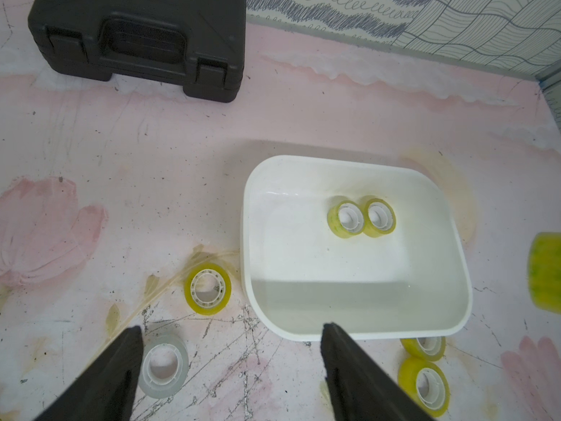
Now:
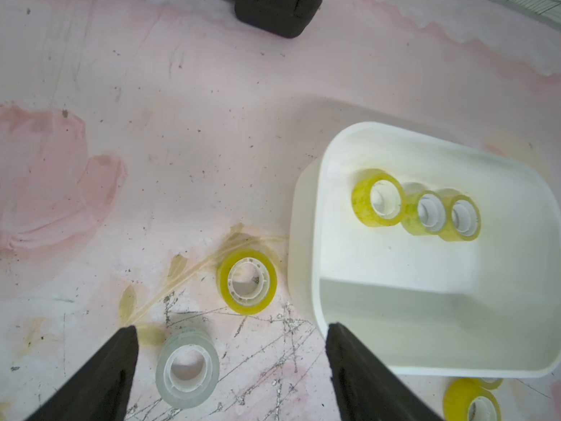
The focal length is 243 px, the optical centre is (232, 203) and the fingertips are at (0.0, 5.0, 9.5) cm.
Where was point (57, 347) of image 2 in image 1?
[57, 360]
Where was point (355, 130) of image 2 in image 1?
[269, 163]
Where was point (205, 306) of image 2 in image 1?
[176, 315]
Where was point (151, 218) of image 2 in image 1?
[128, 248]
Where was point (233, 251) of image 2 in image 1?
[196, 267]
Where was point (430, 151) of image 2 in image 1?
[337, 170]
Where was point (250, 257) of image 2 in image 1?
[208, 269]
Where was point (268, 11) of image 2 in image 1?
[205, 88]
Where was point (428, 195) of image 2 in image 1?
[346, 204]
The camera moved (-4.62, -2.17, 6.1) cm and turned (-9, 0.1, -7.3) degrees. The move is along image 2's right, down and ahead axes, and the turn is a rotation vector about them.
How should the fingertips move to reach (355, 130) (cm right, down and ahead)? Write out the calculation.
Match in image 1: (269, 163)
Lens distortion: small
Corrected for the turn = (269, 163) rotated by (9, -0.1, 7.3) degrees = (277, 128)
Parallax in x = 277 - 355 = -78 px
Pixels from centre = 277 - 232 = 45 px
Depth = (focal length * move right - pixels from centre * move ahead) / parallax = (243 * (-4.62) - 45 * 6.1) / (-78) = (-1122.66 - 274.5) / (-78) = -1397.16 / (-78) = 17.9 cm
Right of the camera: about 9.1 cm
Down from the camera: about -5.0 cm
Offset = (right, down, depth) - fingertips = (9.1, -5.0, 17.9) - (0.0, 5.0, 9.5) = (9.1, -10.0, 8.4) cm
Would the fingertips close on that exact spot? no
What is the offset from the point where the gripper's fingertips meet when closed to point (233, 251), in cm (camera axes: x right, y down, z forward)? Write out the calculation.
Match in image 1: (196, 267)
Lens distortion: small
Corrected for the turn = (196, 267) rotated by (9, -0.1, 7.3) degrees = (191, 223)
Parallax in x = 191 - 233 = -42 px
Pixels from centre = 191 - 232 = -41 px
Depth = (focal length * move right - pixels from centre * move ahead) / parallax = (243 * (-4.62) - (-41) * 6.1) / (-42) = (-1122.66 - (-250.1)) / (-42) = -872.56 / (-42) = 20.8 cm
Right of the camera: about 0.1 cm
Down from the camera: about 3.9 cm
Offset = (right, down, depth) - fingertips = (0.1, 3.9, 20.8) - (0.0, 5.0, 9.5) = (0.1, -1.1, 11.3) cm
Would the fingertips close on that exact spot? no
